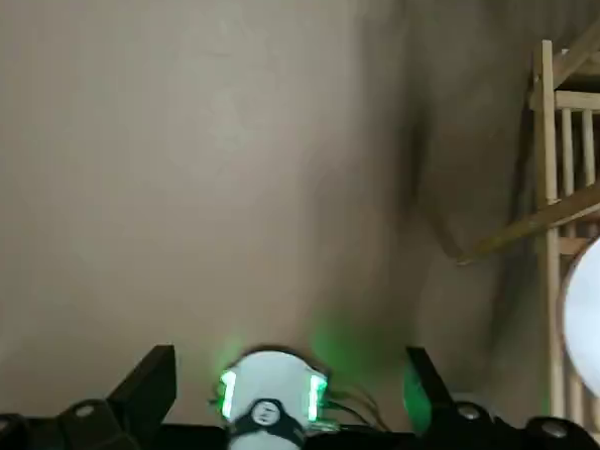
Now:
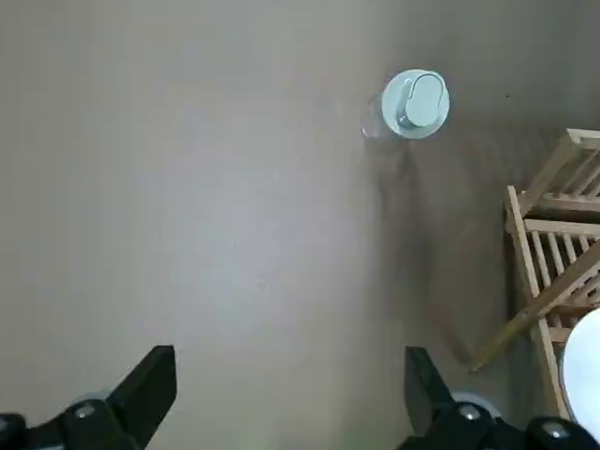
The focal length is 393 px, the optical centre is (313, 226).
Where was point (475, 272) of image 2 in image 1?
[479, 157]
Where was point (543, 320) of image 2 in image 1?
[553, 231]
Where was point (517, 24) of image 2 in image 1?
out of view
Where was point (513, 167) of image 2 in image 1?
[557, 12]
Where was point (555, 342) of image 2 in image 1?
[562, 255]
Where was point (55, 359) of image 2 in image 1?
[3, 250]
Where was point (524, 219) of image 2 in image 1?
[557, 92]
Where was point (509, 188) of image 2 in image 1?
[545, 45]
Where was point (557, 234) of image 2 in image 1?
[595, 112]
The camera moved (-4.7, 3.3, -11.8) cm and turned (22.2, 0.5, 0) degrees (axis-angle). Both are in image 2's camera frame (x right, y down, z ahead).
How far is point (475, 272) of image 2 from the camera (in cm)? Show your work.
In image 1: (479, 157)
Lens distortion: small
Corrected for the turn = (479, 157) rotated by (-22.2, -0.5, 0) degrees = (476, 311)
Disparity in y = 311 − 272 = 39 px
Pixels from centre = 311 − 226 = 85 px
Depth = (focal length × move down − pixels from centre × move ahead) / disparity = (393 × 3.3 − 85 × (-11.8)) / 39 = (1296.9 − (-1003)) / 39 = 2299.9 / 39 = 59.0 cm
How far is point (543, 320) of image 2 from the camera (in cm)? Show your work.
In image 1: (553, 231)
Lens distortion: small
Corrected for the turn = (553, 231) rotated by (-22.2, -0.5, 0) degrees = (569, 392)
Disparity in y = 392 − 320 = 72 px
Pixels from centre = 392 − 226 = 166 px
Depth = (focal length × move down − pixels from centre × move ahead) / disparity = (393 × 3.3 − 166 × (-11.8)) / 72 = (1296.9 − (-1958.8)) / 72 = 3255.7 / 72 = 45.2 cm
